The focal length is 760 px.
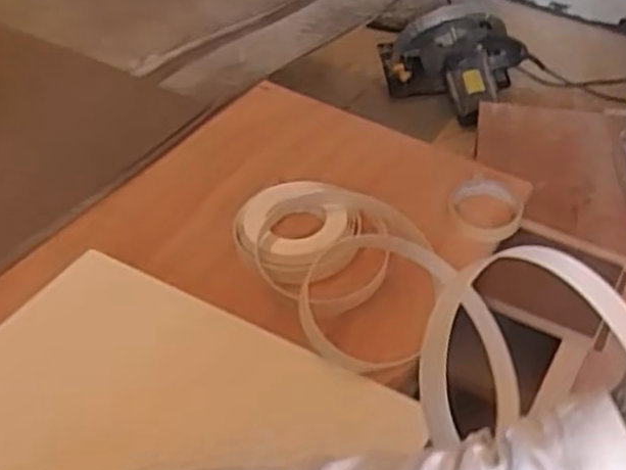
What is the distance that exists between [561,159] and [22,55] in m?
0.857

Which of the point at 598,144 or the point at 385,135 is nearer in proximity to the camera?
the point at 385,135

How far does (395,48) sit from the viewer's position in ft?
5.177

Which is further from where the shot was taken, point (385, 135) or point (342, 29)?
point (342, 29)

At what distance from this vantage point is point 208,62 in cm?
110.0

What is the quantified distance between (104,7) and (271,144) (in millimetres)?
483

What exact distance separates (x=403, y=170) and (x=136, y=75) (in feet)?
1.348

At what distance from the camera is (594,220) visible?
117.5 centimetres

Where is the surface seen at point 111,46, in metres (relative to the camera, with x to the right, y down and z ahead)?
(-0.271, -0.264, 1.108)

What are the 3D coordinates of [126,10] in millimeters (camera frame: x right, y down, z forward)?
(-296, -368, 1295)

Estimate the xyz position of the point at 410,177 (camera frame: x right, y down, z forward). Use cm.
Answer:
(11.8, -7.0, 90.9)

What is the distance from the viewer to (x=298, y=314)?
0.767 meters

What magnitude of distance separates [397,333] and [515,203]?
0.209m

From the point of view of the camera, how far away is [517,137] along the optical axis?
136.8 cm

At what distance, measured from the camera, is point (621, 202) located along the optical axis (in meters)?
1.163

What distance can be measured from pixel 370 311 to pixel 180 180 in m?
0.300

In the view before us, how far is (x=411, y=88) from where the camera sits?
1612 millimetres

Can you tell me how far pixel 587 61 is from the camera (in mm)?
1649

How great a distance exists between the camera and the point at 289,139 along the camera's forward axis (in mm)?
1011

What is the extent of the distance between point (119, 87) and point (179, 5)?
22.6 centimetres
